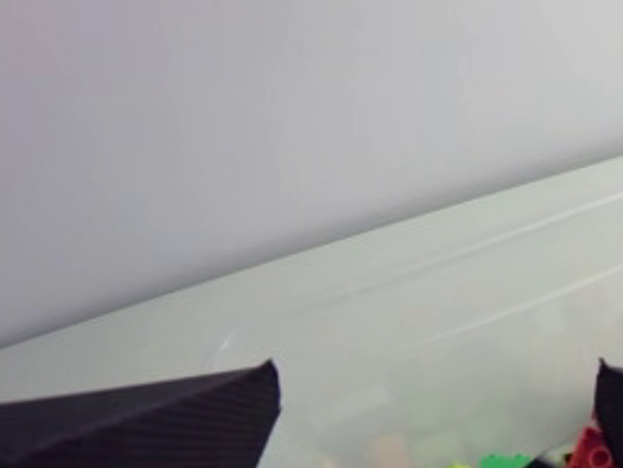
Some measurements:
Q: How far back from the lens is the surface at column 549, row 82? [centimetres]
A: 46.9 cm
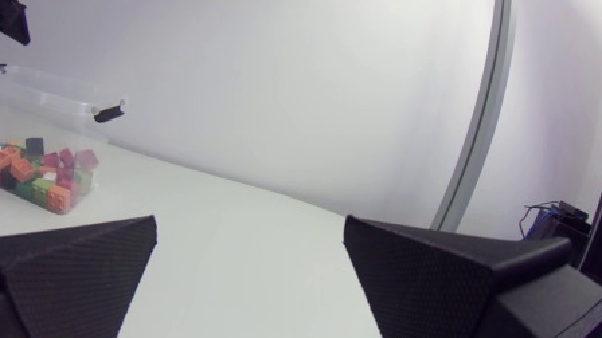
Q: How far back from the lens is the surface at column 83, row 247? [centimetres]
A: 6.1 cm
